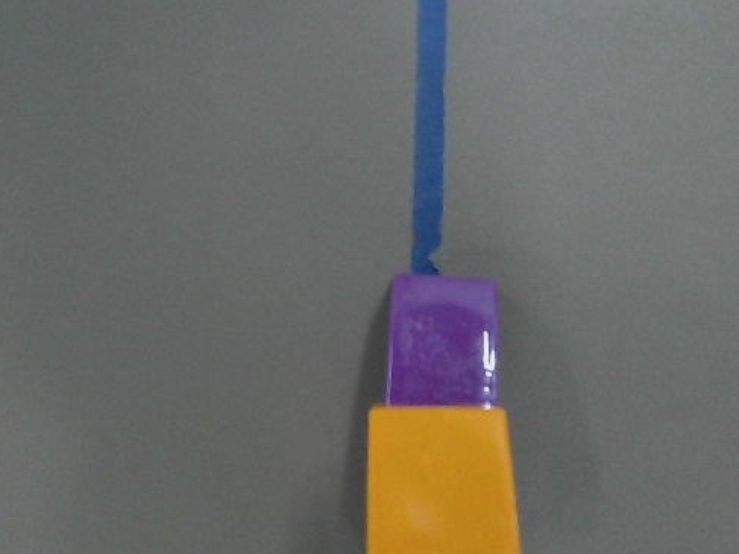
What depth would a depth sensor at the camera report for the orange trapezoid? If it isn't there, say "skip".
about 0.149 m
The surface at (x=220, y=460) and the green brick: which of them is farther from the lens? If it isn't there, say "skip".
skip
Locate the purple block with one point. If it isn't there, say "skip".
(x=439, y=339)
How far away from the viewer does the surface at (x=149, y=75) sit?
about 0.234 m
